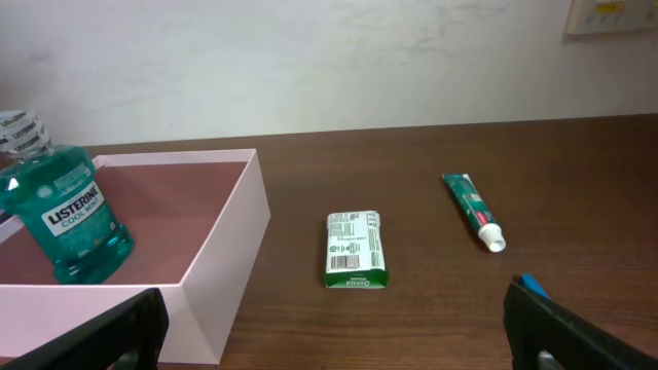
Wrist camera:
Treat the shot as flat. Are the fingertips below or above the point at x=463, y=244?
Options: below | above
below
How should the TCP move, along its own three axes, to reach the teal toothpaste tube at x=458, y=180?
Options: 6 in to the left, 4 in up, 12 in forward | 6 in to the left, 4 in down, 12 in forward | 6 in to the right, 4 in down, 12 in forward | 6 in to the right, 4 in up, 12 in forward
6 in to the right, 4 in down, 12 in forward
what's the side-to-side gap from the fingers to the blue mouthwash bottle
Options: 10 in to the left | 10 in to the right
10 in to the left
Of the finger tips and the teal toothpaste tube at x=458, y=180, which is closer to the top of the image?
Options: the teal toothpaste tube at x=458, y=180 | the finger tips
the teal toothpaste tube at x=458, y=180
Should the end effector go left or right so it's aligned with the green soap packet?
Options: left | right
right
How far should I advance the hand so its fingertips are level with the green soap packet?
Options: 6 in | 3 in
6 in
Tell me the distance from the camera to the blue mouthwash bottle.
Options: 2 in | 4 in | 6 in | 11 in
11 in
